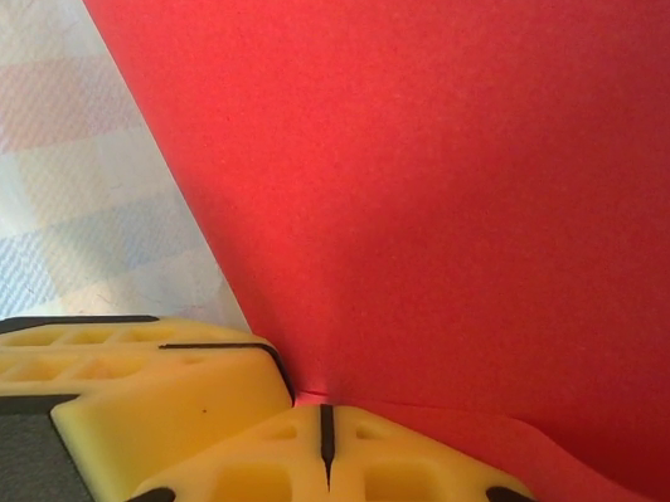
> Range to pixel x=270, y=102?
[a] 7.5 centimeters
[b] 3.9 centimeters
[a] 7.5 centimeters
> In this picture, how far from the camera is pixel x=135, y=166?
[a] 2.6 centimeters
[b] 5.6 centimeters
[c] 12.3 centimeters
[d] 26.9 centimeters
[c] 12.3 centimeters
> pixel x=10, y=175 vs pixel x=56, y=413, which is further away
[a] pixel x=10, y=175
[b] pixel x=56, y=413
[a] pixel x=10, y=175
